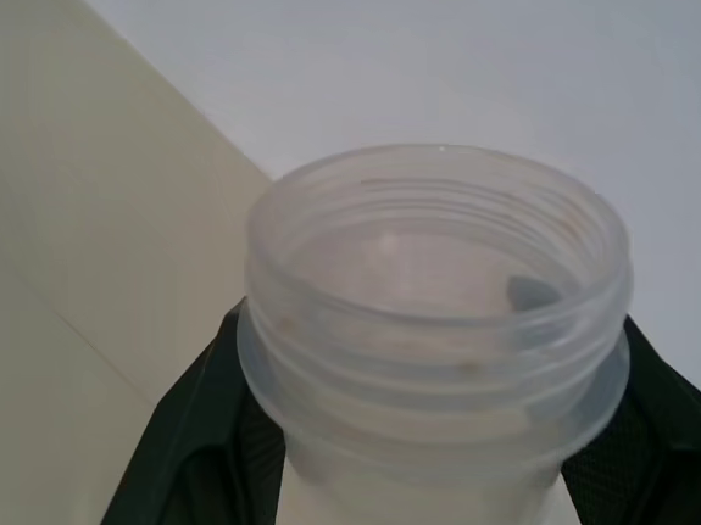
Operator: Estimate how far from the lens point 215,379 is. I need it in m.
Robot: 0.065 m
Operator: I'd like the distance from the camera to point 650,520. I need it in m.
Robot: 0.062 m
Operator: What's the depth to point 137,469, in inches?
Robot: 2.3 in
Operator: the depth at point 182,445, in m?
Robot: 0.059 m
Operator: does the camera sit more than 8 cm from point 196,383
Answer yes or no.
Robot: no
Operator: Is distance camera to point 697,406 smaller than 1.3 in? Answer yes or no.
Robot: no
